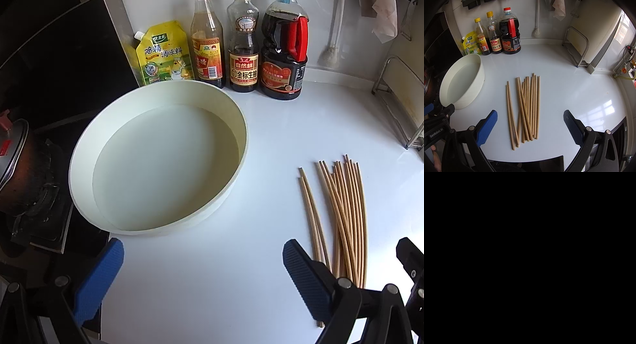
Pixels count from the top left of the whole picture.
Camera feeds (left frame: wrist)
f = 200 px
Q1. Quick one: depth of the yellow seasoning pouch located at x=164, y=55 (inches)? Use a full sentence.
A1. In this image, the depth of the yellow seasoning pouch located at x=164, y=55 is roughly 15.9 inches.

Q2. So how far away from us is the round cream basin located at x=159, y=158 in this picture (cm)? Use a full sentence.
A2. The camera sees the round cream basin located at x=159, y=158 at a depth of 32.0 centimeters.

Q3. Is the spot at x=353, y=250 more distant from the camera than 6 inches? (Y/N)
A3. Y.

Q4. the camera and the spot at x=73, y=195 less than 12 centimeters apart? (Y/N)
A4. N.

